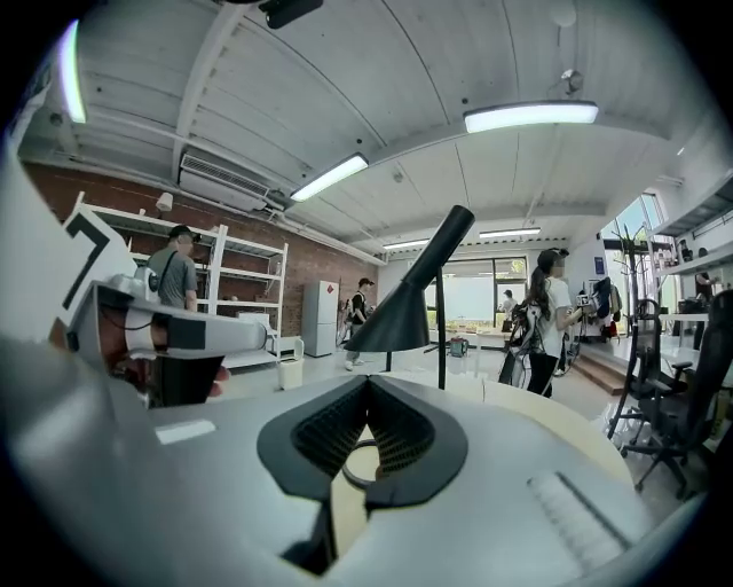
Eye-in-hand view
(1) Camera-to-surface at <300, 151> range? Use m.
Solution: 1.60
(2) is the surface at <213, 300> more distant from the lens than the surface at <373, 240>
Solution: no
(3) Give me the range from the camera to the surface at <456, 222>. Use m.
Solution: 0.22
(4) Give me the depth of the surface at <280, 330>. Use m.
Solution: 2.29
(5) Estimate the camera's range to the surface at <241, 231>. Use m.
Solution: 2.36
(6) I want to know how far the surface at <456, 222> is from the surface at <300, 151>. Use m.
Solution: 2.24
